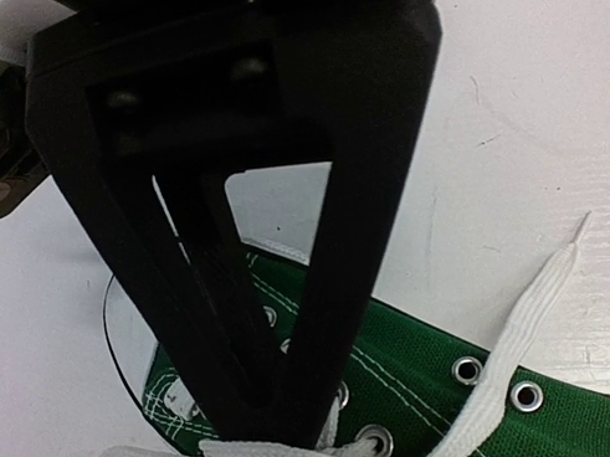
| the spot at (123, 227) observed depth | 6.3 cm |
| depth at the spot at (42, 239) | 29.4 cm |
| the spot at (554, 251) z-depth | 13.6 cm |
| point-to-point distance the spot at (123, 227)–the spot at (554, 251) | 14.0 cm |
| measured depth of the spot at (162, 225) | 6.8 cm |
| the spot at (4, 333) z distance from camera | 27.1 cm |
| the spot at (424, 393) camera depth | 10.0 cm |
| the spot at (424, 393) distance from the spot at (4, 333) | 32.2 cm |
